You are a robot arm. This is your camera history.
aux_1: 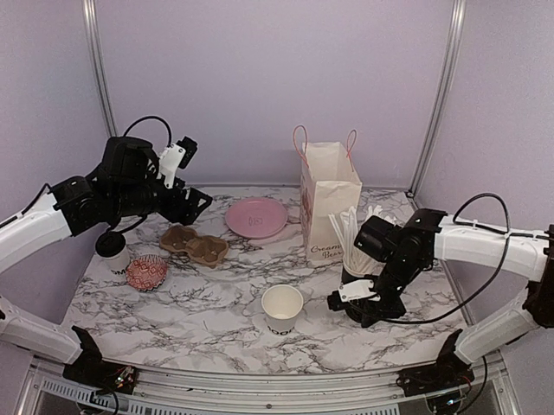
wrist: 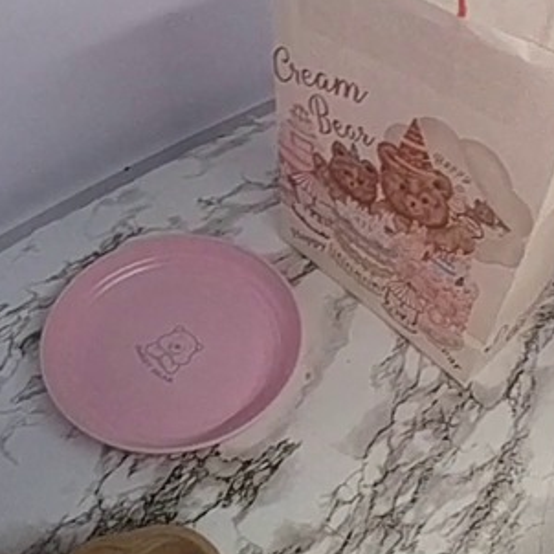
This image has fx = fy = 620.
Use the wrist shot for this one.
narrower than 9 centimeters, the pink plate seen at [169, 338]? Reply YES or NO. NO
